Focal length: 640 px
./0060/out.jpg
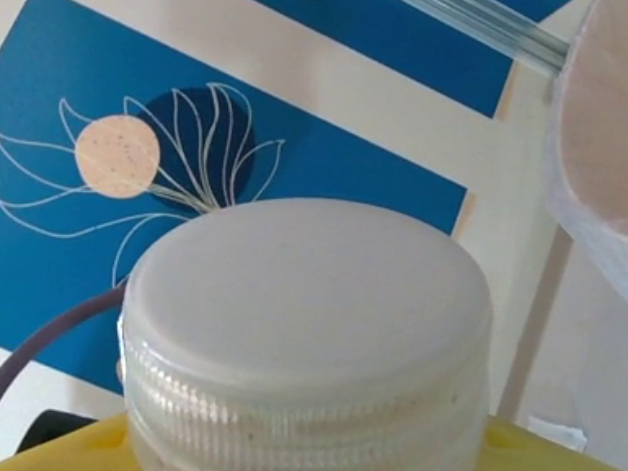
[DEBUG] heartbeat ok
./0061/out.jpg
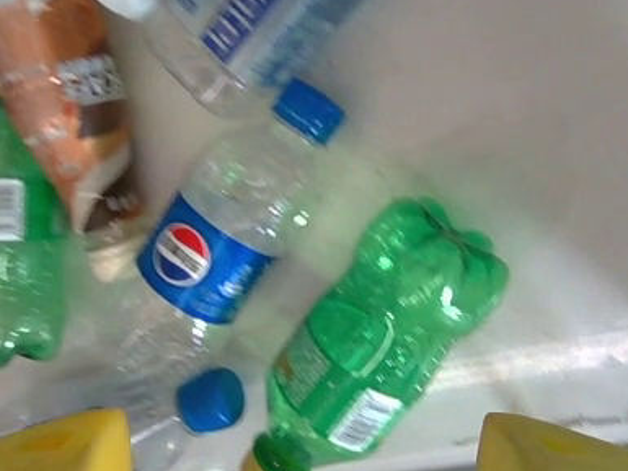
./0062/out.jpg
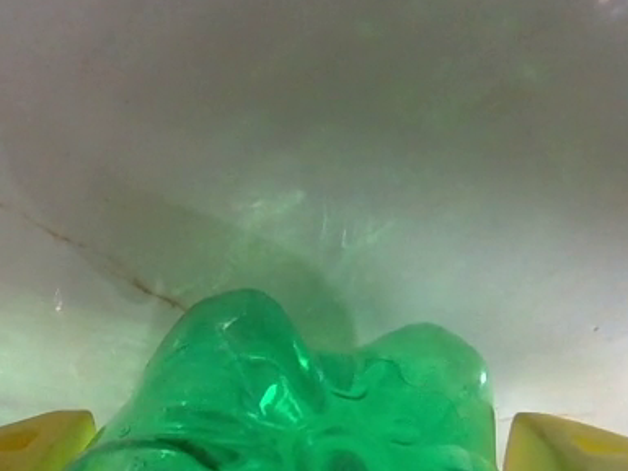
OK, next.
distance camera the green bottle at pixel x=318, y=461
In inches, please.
The depth is 2.9 inches.

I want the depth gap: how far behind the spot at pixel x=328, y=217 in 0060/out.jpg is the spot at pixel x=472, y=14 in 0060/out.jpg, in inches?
About 31.3 inches.

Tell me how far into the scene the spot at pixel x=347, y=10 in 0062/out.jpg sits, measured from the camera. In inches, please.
Roughly 2.7 inches.

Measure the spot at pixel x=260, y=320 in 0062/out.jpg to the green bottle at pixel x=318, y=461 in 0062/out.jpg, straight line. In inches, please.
0.8 inches

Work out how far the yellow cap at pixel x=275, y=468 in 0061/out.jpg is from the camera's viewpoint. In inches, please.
Close to 11.7 inches.

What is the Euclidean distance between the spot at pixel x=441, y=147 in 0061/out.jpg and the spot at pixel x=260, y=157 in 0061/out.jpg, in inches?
Around 3.2 inches, point to point.

